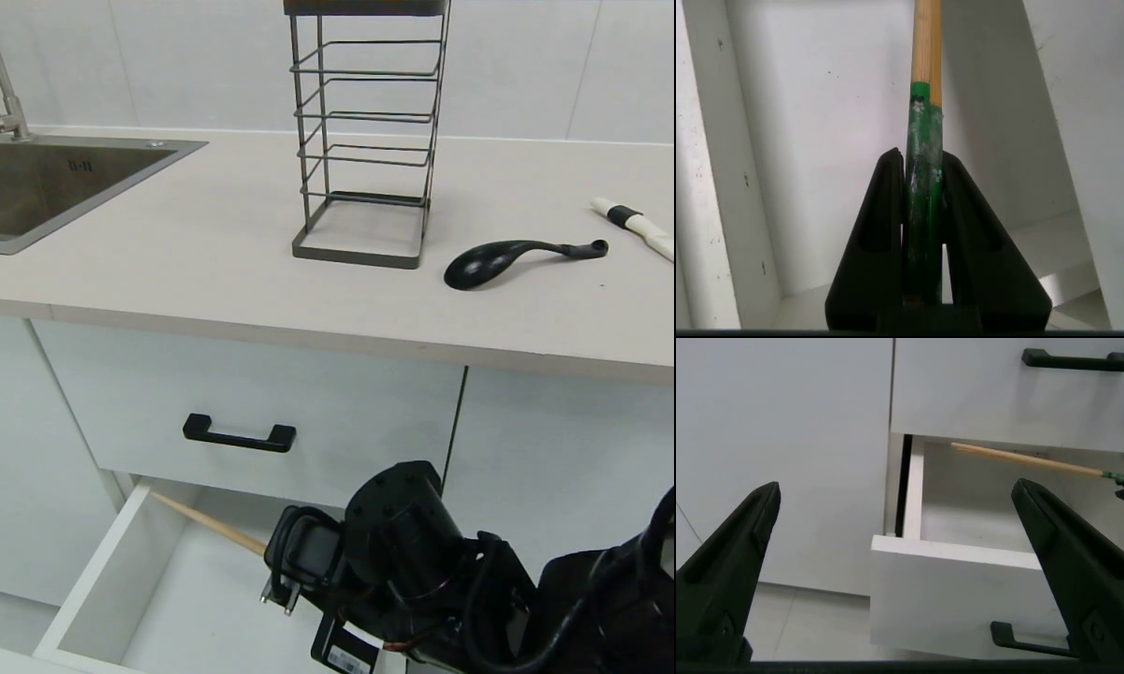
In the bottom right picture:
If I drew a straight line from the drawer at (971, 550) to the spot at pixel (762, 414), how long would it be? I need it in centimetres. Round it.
Around 32 cm.
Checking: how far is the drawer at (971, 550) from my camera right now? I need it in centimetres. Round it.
Around 28 cm.
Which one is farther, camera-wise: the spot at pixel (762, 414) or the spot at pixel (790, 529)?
The spot at pixel (790, 529).
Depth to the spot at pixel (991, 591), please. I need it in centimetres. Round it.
Around 31 cm.
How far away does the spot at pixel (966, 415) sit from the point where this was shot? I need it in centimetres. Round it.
Around 39 cm.
